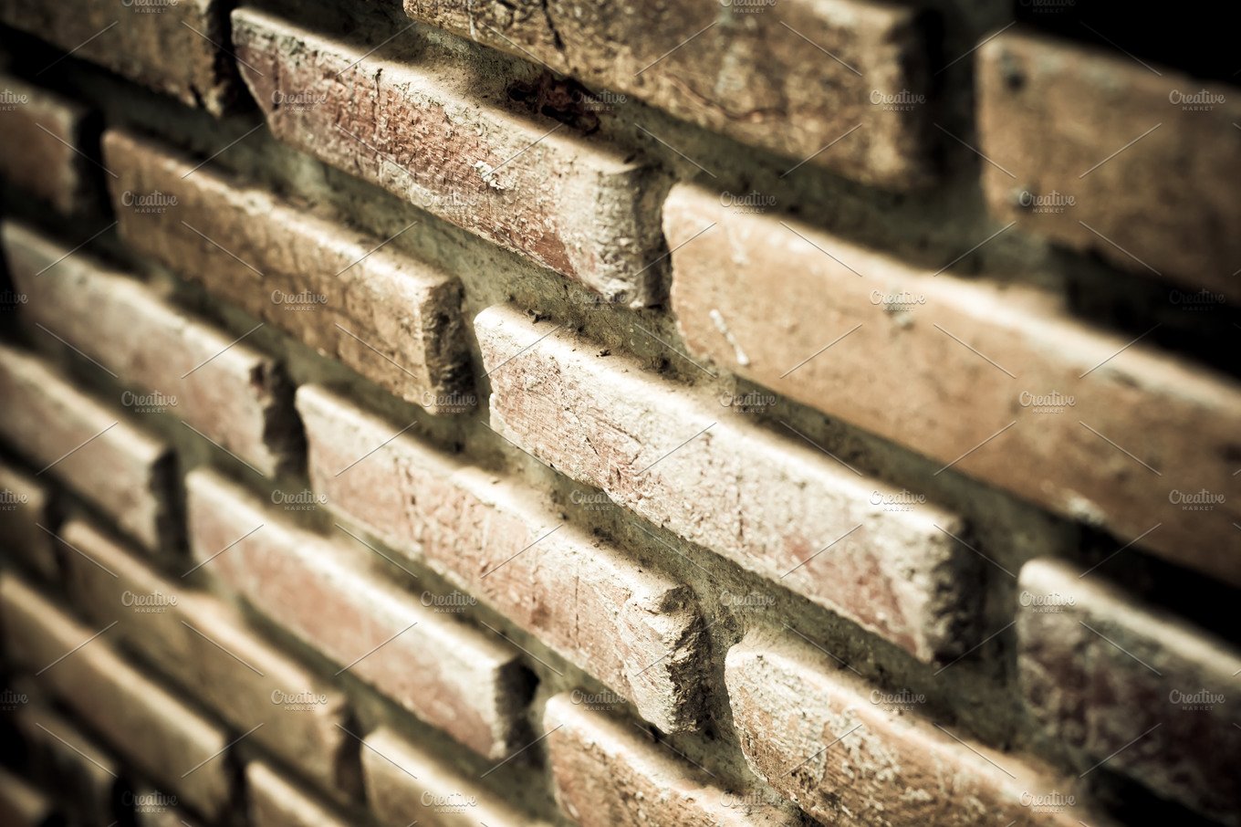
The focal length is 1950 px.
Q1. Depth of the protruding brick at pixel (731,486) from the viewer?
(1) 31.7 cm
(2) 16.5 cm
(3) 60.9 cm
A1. 3

